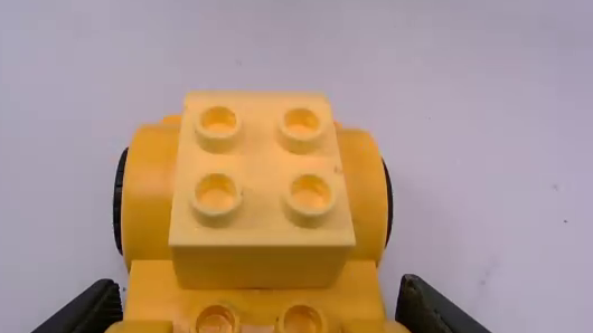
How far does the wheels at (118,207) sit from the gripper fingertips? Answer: 3.6 cm
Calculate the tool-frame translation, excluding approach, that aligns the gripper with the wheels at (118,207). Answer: Left by 2.9 cm / up by 2.1 cm
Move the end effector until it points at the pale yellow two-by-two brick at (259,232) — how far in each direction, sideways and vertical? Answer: Right by 0.0 cm / up by 2.9 cm
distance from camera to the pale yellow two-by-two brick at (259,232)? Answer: 7.1 cm
